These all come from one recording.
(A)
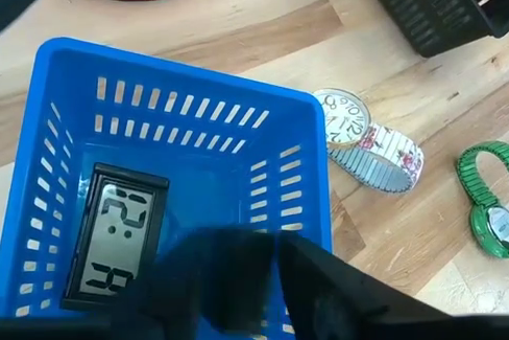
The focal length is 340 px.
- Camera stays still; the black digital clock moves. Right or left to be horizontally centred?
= right
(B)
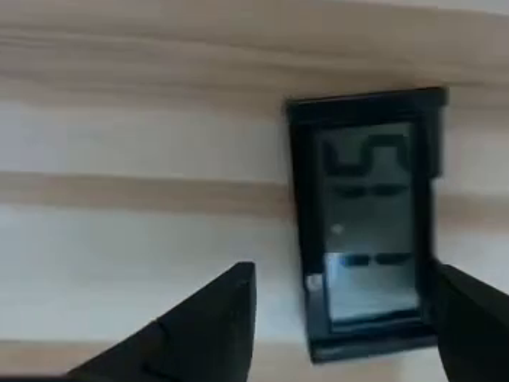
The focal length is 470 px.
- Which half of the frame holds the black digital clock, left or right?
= right
